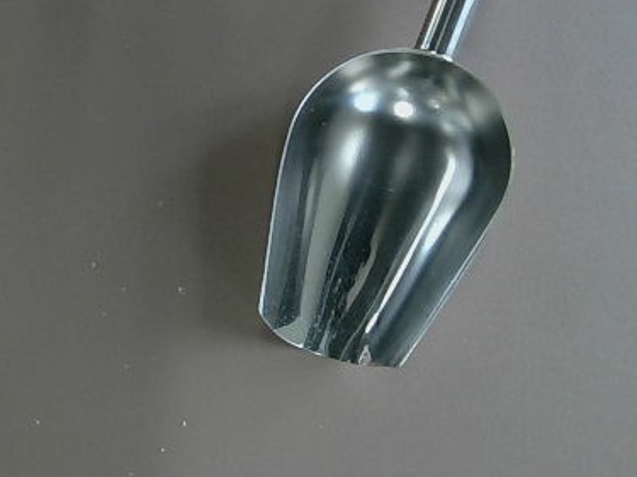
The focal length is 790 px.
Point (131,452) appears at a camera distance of 375 millimetres.
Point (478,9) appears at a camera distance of 374 millimetres.
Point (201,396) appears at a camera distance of 376 millimetres.
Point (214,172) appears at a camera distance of 371 millimetres.
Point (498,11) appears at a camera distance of 374 millimetres.
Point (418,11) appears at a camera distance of 372 millimetres.
